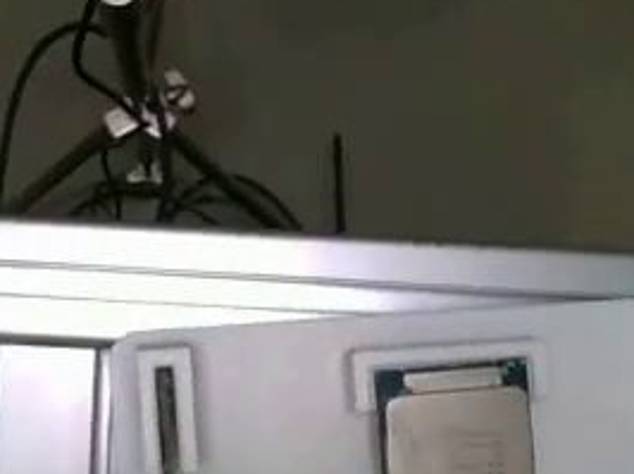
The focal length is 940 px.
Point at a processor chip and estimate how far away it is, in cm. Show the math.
Pixel: (454, 427)
Edges: (383, 459), (532, 448)
Apparent size = √((532 - 383)² + (459 - 448)²) = 149 px
Actual size ≈ 4.3 cm
Depth = focal length · actual size / apparent size = 940 · 4.3 / 149 = 27.1 cm
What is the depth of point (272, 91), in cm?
111.9
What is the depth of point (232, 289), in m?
0.29
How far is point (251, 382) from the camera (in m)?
0.28
